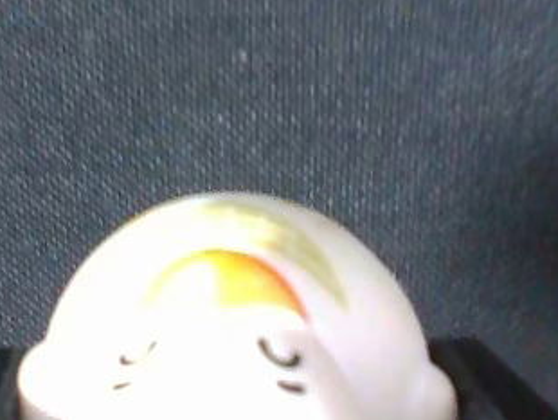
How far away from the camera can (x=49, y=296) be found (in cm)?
24.5

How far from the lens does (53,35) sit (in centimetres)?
21.8

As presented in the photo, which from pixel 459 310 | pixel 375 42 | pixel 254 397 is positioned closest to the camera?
pixel 254 397

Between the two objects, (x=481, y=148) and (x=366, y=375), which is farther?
(x=481, y=148)

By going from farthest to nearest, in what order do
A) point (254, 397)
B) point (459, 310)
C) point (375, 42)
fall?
point (459, 310), point (375, 42), point (254, 397)

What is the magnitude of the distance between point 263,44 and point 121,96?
32 mm

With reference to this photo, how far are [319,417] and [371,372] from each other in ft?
0.036

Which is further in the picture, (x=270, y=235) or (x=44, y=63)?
(x=44, y=63)

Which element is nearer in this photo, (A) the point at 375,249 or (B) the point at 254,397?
(B) the point at 254,397

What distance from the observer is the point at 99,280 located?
0.355 ft

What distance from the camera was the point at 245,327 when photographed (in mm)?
96

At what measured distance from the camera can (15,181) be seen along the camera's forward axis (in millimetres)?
234

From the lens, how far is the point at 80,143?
0.750 feet

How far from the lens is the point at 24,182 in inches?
9.20

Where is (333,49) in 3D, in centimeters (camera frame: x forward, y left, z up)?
(21.6, -1.1, 3.2)

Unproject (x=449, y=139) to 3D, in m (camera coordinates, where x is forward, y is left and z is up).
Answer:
(0.222, -0.034, 0.014)

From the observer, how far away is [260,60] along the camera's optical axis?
21.8cm

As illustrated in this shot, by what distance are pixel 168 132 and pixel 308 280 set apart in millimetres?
127

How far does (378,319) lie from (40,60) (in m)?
0.134

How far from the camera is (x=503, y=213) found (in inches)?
8.96

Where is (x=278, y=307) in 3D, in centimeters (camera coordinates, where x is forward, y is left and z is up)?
(9.8, 0.0, -0.9)

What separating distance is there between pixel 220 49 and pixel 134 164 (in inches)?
1.26

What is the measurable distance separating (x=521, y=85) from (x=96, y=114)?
0.280ft
